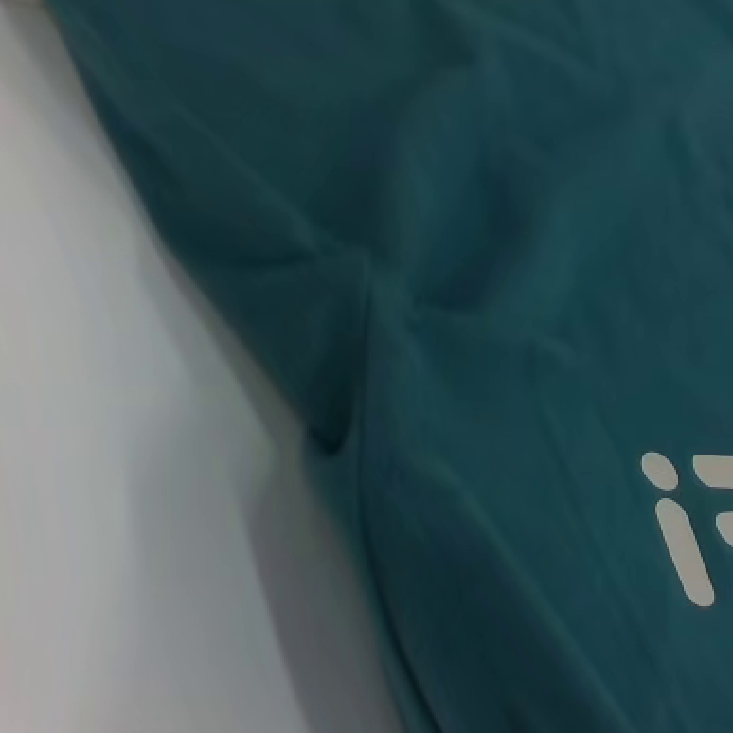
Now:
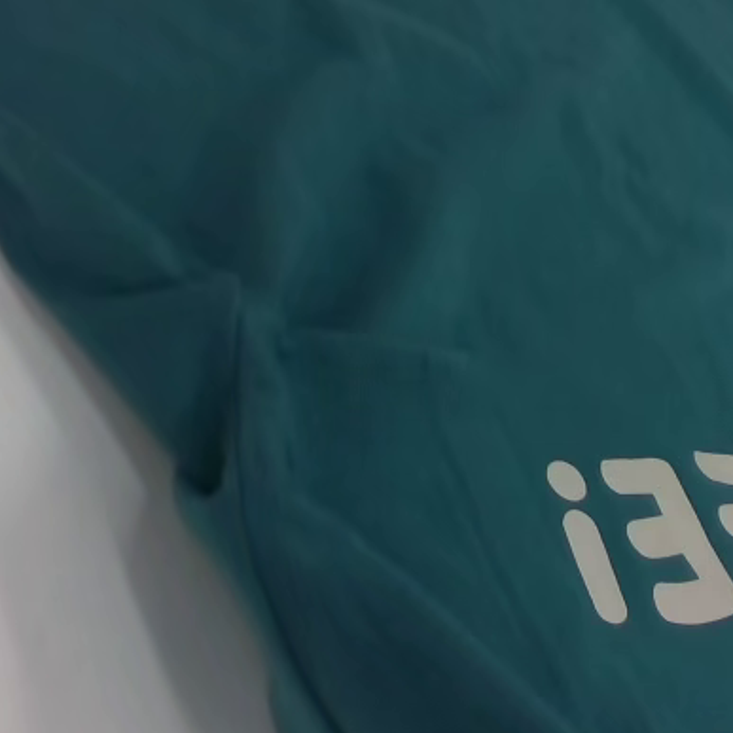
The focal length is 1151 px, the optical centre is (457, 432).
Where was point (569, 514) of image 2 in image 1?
[661, 501]
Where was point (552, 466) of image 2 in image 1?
[646, 456]
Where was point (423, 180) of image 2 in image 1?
[531, 183]
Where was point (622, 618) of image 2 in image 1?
[709, 602]
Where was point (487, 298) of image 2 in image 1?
[588, 296]
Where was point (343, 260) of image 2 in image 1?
[456, 253]
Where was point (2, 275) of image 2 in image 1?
[152, 249]
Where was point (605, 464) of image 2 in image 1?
[696, 458]
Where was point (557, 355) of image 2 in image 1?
[653, 353]
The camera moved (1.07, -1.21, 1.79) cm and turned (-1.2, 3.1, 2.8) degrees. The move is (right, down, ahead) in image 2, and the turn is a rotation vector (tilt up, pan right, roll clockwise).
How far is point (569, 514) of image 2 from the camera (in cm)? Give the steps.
Same point in image 1: (661, 501)
Lens distortion: small
With the camera's turn undone = (661, 501) rotated by (1.2, -3.1, -2.8) degrees = (600, 468)
Disparity in y = 468 - 514 = -46 px
Pixels from centre = 468 - 432 = 36 px
Depth = (focal length × move down - pixels from centre × move ahead) / disparity = (1151 × (-1.21) - 36 × 1.79) / (-46) = (-1392.71 - 64.44) / (-46) = -1457.15 / (-46) = 31.7 cm
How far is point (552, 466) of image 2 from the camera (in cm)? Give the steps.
Same point in image 1: (646, 456)
Lens distortion: small
With the camera's turn undone = (646, 456) rotated by (1.2, -3.1, -2.8) degrees = (583, 424)
Disparity in y = 424 - 466 = -42 px
Pixels from centre = 424 - 432 = -8 px
Depth = (focal length × move down - pixels from centre × move ahead) / disparity = (1151 × (-1.21) - (-8) × 1.79) / (-42) = (-1392.71 - (-14.32)) / (-42) = -1378.39 / (-42) = 32.8 cm
